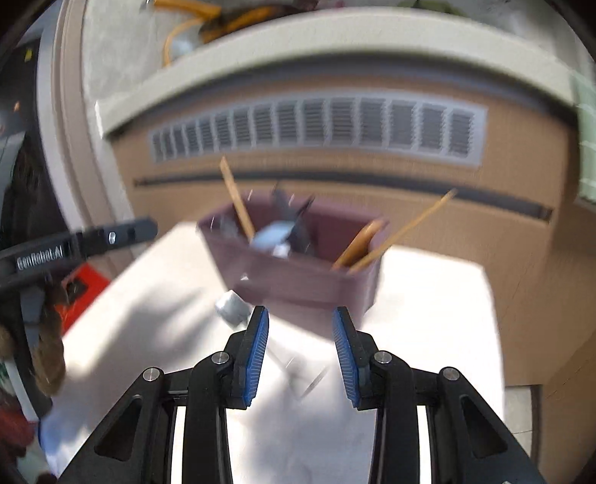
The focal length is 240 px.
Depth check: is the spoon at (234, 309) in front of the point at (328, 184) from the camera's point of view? Yes.
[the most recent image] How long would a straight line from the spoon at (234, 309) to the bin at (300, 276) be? 7.3 centimetres.
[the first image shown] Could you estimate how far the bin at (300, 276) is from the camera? 18.0 centimetres.
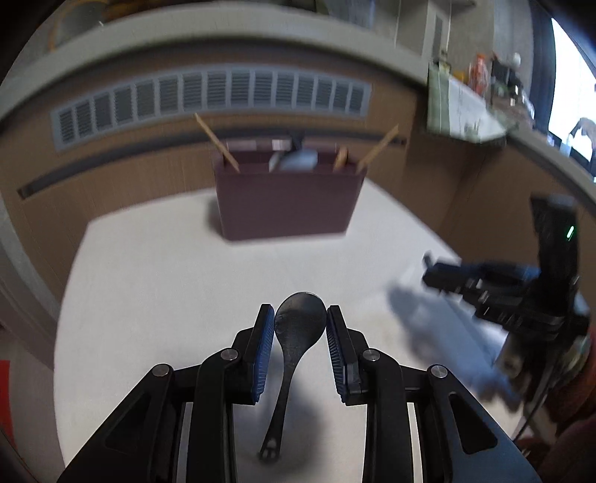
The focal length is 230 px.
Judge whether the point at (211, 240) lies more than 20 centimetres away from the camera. Yes.
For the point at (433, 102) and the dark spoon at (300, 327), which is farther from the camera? The point at (433, 102).
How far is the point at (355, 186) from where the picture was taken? 27.5 centimetres.
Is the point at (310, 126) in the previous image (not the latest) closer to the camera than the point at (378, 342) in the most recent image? No.
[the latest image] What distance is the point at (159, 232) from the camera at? 28.8 centimetres.
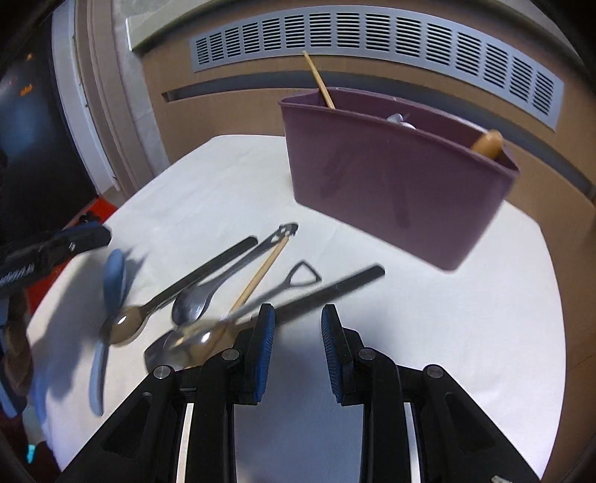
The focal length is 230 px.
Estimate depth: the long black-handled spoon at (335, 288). 16.4 centimetres.
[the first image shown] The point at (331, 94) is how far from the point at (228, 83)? 16.3 centimetres.
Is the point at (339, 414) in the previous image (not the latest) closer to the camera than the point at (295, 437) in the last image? No.
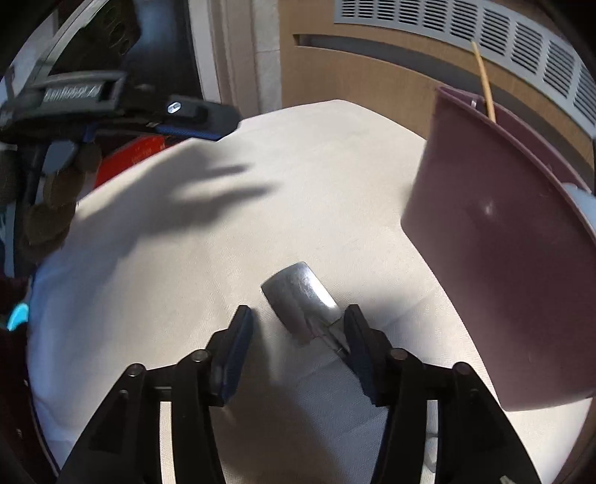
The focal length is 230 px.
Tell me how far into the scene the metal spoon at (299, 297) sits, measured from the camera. 12.5 centimetres.
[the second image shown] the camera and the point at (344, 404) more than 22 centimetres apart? No.
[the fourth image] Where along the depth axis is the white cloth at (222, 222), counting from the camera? 16.1 centimetres.
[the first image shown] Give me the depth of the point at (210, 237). 22.2 centimetres.
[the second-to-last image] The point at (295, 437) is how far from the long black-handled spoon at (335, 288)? 10.6 centimetres.
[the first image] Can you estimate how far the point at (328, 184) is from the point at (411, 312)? 20.3 centimetres.
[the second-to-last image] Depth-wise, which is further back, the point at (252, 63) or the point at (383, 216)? The point at (252, 63).
